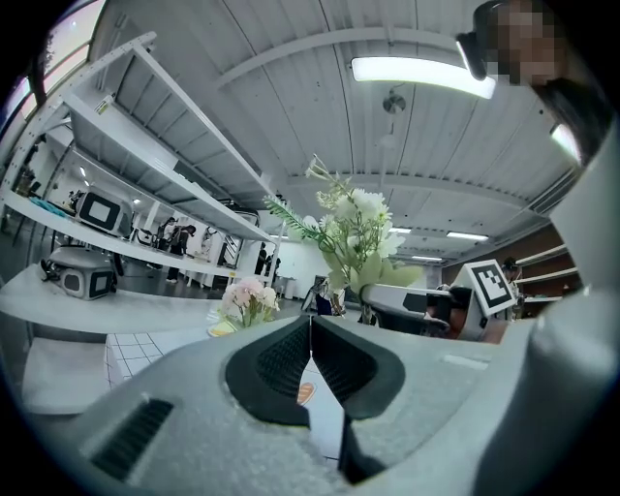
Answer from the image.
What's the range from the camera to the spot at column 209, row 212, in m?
Looks like 1.004 m.

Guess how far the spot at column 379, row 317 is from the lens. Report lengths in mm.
The camera is 166 mm from the spot at column 379, row 317.

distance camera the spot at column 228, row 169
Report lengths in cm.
About 111.1 cm.

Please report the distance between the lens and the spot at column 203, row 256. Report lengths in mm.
Maybe 3431 mm.

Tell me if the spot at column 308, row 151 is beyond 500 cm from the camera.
no

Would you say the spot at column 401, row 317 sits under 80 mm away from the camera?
no

